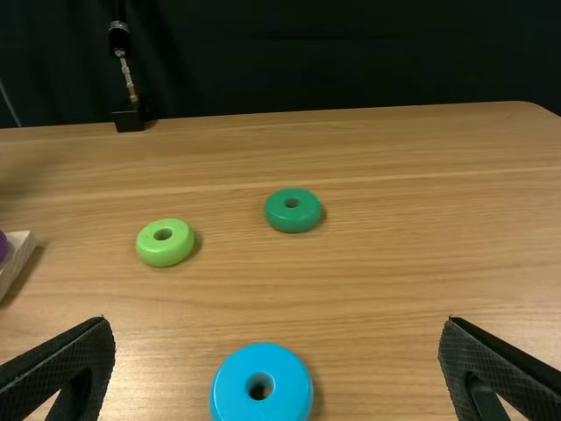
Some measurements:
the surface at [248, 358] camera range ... 9in
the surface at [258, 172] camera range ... 17in
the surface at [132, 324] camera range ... 10in
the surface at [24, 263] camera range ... 13in
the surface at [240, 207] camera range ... 15in
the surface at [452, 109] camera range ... 23in
